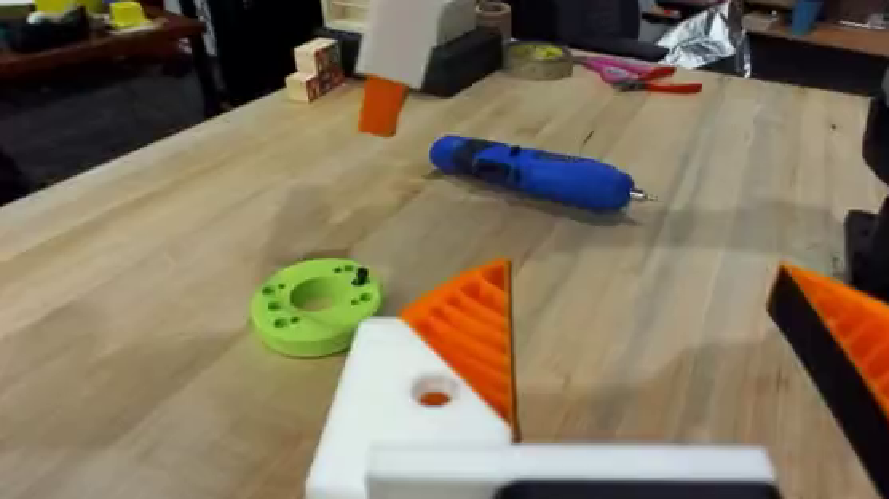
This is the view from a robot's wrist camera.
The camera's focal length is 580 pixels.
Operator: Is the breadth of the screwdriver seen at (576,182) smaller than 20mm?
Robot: no
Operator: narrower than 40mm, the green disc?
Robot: no
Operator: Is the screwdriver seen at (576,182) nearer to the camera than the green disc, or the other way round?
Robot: the green disc
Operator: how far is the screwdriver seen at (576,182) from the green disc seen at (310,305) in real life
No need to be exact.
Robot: approximately 252mm
